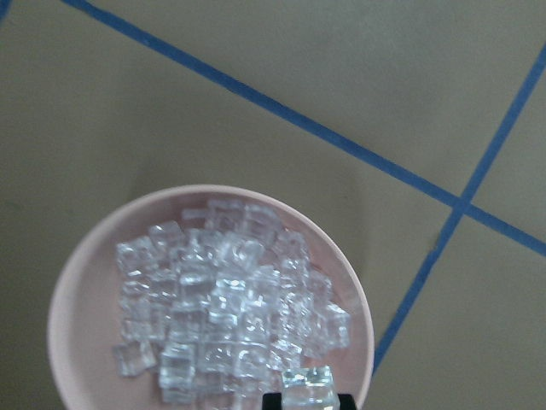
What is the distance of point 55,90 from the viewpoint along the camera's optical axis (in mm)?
324

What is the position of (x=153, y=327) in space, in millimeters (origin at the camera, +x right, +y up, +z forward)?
(-89, -92, 292)

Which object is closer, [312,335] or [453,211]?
[312,335]

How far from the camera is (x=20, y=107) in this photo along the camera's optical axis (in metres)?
0.325

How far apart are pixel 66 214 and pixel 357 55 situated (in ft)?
0.908

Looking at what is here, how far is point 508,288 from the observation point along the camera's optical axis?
342 mm

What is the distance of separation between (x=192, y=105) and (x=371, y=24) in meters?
0.159

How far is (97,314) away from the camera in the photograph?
0.934ft

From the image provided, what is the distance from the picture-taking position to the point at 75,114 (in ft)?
1.068

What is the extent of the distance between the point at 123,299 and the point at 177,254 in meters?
0.057

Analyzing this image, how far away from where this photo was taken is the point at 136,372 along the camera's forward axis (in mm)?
297

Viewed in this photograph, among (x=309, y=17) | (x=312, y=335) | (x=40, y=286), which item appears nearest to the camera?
(x=312, y=335)

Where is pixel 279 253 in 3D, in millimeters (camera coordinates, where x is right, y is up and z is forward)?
(4, -36, 286)

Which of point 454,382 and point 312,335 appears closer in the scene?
point 312,335

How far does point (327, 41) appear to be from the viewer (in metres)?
0.319

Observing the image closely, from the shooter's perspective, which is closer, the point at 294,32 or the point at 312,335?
the point at 312,335

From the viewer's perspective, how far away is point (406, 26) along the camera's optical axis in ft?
1.043

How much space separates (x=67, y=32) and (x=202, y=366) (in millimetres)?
283

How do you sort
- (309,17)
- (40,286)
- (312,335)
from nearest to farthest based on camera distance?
(312,335) → (309,17) → (40,286)

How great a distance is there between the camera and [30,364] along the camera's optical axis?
1.140 ft

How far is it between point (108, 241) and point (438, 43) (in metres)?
0.294

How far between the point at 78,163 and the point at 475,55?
33.9cm

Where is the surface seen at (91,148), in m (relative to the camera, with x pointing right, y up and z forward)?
(-0.152, 0.046, 0.328)
